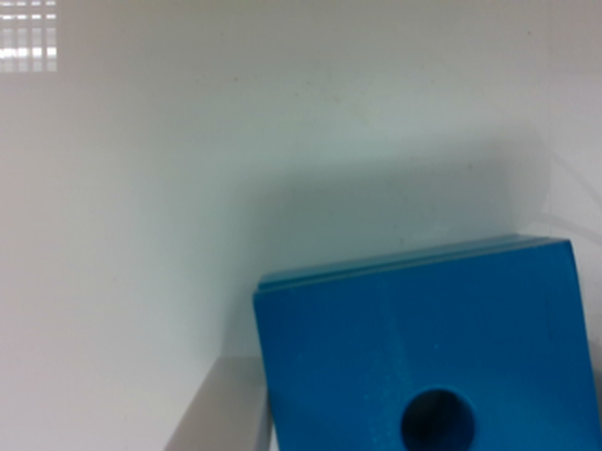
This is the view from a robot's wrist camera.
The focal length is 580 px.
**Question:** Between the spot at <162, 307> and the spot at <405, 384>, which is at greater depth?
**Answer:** the spot at <162, 307>

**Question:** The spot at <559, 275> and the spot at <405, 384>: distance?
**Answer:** 0.040 meters

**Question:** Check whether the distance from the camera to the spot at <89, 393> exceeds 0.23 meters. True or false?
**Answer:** false

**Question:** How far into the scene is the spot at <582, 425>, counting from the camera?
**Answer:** 0.124 meters

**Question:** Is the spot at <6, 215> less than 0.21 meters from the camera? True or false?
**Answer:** true

